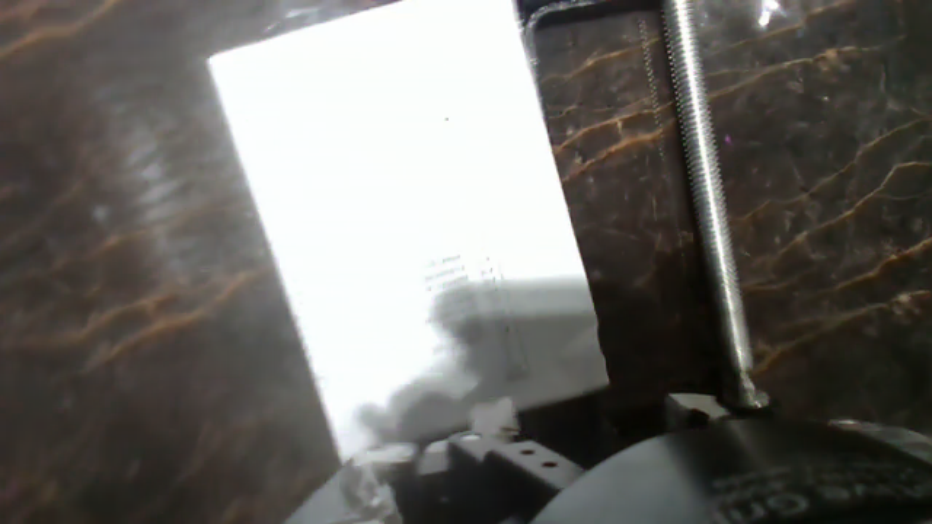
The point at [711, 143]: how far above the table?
Roughly 16 millimetres
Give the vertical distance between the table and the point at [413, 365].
Roughly 0 millimetres
